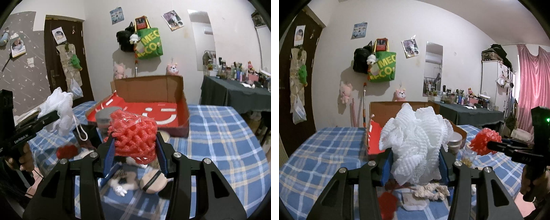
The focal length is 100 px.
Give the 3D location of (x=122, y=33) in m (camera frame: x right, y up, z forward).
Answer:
(-0.142, 0.887, 1.016)

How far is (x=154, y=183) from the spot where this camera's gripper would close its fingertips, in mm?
109

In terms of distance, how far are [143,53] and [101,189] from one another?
1.26 m

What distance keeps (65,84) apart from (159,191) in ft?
5.34

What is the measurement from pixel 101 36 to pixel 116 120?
5.814 ft

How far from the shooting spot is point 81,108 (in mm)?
622

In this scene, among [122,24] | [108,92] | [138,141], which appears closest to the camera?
[138,141]

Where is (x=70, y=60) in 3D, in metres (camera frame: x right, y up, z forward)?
(-0.985, 0.732, 1.257)

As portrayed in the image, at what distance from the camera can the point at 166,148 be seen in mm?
86

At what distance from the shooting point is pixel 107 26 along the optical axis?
4.047 ft

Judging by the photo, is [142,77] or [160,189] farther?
[142,77]

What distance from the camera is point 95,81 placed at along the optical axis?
1.75 meters

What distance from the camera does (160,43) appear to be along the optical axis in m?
1.00

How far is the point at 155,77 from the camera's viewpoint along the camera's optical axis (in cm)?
47.9

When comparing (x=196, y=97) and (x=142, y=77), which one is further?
(x=196, y=97)

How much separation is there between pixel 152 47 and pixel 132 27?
45.5 cm

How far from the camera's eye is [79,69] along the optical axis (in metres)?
1.44

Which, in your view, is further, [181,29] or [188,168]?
[181,29]

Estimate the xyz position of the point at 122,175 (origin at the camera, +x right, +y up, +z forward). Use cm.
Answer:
(-2.4, -14.1, 18.2)

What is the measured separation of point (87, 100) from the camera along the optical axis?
1745mm

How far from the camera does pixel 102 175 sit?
0.06 metres

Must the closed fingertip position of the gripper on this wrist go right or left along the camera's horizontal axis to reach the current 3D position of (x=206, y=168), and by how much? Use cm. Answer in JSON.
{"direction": "right", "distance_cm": 5.2}

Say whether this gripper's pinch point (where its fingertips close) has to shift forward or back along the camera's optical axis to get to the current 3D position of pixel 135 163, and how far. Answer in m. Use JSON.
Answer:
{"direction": "forward", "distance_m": 0.077}

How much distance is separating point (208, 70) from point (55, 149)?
1.53 meters

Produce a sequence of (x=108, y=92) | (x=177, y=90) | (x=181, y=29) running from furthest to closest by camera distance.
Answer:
1. (x=108, y=92)
2. (x=181, y=29)
3. (x=177, y=90)

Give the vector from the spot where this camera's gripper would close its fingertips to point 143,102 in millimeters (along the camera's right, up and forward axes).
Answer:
(48, 63, 421)

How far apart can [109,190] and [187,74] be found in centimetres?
140.4
